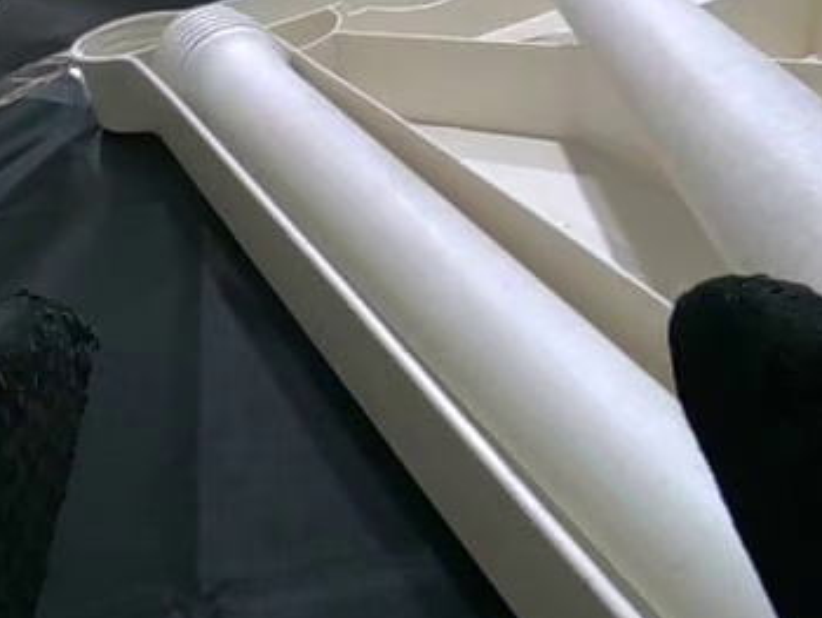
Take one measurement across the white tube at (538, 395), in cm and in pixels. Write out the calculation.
Physical size ≈ 2.9 cm
Endpoints: (493, 436), (602, 337)
Size in the image = √((602 − 493)² + (436 − 337)²) = 147 px
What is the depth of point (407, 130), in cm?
28.2
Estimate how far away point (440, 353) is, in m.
0.199
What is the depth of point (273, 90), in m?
0.305
